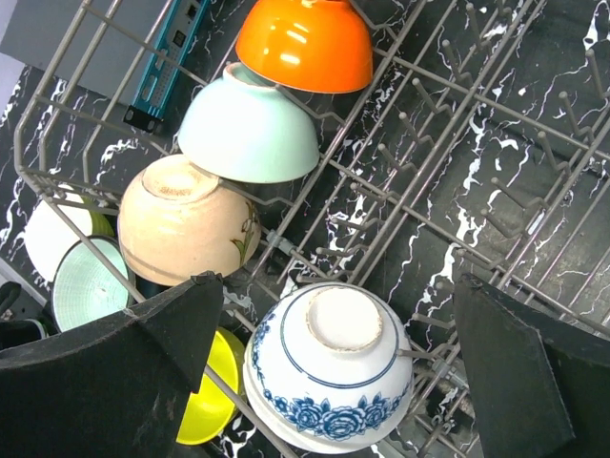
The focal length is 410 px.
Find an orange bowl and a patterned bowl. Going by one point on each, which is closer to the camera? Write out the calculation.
Orange bowl: at (303, 45), depth: about 30.8 cm
Patterned bowl: at (329, 379), depth: about 23.5 cm
Compare the depths: 23.5 < 30.8
Closer to the camera: patterned bowl
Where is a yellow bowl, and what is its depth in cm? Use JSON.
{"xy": [211, 409], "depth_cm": 41.7}
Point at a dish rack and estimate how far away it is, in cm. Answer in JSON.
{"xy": [452, 88], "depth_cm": 34.6}
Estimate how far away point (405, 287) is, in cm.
37.7
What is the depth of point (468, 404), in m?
0.345
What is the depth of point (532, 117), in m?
0.356
